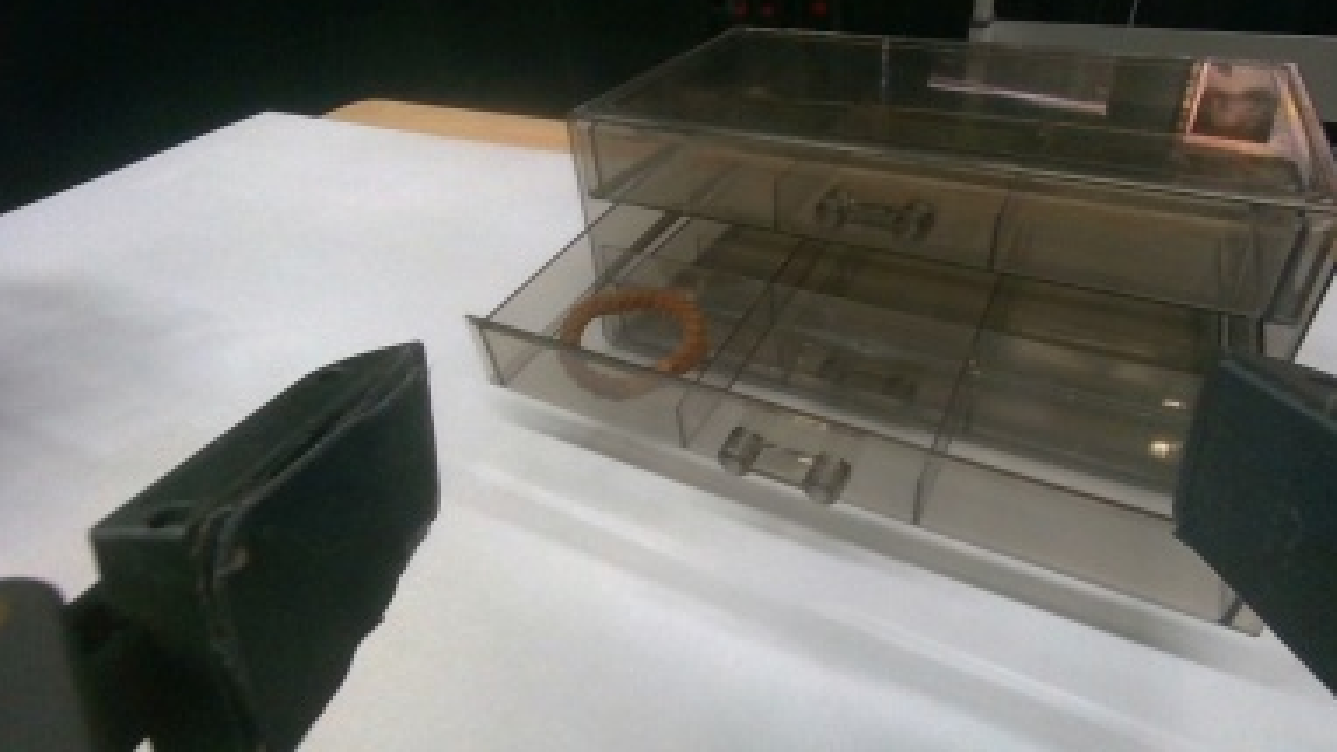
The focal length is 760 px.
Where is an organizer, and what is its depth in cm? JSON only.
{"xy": [911, 281], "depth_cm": 24.3}
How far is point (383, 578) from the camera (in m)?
0.077
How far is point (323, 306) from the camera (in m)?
0.374
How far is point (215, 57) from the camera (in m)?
1.010
